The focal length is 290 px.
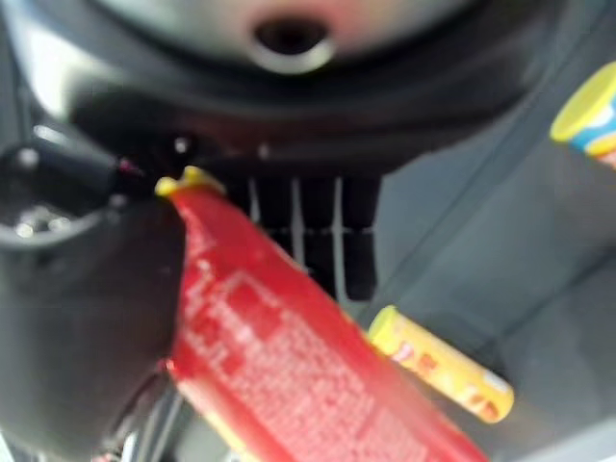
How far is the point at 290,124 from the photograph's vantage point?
0.061m

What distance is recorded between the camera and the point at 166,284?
7.4 cm

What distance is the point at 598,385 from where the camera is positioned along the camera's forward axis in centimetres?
29.9

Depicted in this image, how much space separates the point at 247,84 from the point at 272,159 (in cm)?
2.0

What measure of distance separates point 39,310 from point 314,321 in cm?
6.6

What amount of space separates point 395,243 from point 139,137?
0.485 metres

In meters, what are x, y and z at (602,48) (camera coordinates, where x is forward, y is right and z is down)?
(0.335, 0.347, -0.227)

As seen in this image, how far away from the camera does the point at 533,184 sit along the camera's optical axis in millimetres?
405

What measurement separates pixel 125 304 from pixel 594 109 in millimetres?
364

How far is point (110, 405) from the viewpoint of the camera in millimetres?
70

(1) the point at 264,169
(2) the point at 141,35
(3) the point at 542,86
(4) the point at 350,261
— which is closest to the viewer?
(2) the point at 141,35

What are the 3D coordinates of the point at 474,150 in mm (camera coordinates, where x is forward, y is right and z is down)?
(419, 238, -130)

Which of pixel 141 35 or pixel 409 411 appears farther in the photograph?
pixel 409 411

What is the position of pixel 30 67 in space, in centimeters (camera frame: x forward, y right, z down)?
(5.5, -5.3, -3.3)

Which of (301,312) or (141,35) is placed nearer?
(141,35)

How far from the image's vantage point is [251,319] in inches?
3.40

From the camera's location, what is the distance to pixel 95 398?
0.067 metres

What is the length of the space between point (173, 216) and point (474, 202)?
0.468 metres

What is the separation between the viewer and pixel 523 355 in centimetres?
43.0

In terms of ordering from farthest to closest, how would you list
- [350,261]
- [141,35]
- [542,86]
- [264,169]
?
[542,86]
[350,261]
[264,169]
[141,35]

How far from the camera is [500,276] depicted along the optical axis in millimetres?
461

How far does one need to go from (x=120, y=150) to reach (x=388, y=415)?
0.103m

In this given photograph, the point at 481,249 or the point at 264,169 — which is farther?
the point at 481,249
